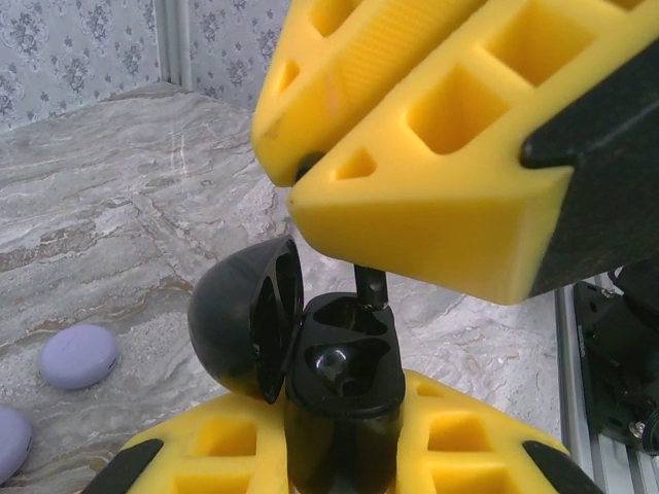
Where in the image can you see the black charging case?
[345,401]

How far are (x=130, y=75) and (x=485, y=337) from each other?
71.2 centimetres

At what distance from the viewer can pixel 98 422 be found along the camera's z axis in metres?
0.270

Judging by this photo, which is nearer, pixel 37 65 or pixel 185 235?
pixel 185 235

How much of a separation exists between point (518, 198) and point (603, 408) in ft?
1.304

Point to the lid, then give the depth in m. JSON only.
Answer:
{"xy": [243, 319], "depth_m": 0.065}

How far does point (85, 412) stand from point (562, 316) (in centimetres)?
44.7

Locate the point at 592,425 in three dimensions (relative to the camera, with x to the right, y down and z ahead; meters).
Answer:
(0.222, 0.149, 0.335)

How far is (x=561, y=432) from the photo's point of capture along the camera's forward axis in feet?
1.074

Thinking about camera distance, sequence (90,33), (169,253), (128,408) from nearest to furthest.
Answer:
1. (128,408)
2. (169,253)
3. (90,33)

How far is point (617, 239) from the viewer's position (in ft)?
0.174

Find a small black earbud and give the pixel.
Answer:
[370,286]

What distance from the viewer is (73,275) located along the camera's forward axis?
36.1cm

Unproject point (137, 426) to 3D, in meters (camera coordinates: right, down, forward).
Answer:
(-0.129, 0.122, 0.272)

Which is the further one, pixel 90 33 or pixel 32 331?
pixel 90 33

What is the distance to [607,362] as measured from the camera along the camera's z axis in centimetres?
37.3

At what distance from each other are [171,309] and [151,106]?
43.6 centimetres

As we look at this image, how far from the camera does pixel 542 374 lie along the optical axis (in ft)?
1.218

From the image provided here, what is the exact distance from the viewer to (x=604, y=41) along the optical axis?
0.134ft

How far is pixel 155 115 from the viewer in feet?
2.068
